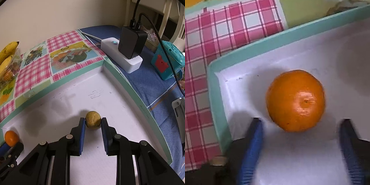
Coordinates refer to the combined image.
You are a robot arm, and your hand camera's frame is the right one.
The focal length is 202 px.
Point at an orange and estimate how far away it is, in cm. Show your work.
Position in the image: (296, 100)
Edge pixels: (291, 70), (300, 131)
Span in pixels = √((300 - 291)² + (131 - 70)²) = 62 px
Actual span ≈ 3.6 cm
Depth = focal length × actual span / span in pixels = 202 × 3.6 / 62 = 11.7 cm
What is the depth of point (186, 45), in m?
0.151
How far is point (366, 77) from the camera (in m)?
0.149
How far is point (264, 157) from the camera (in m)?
0.124
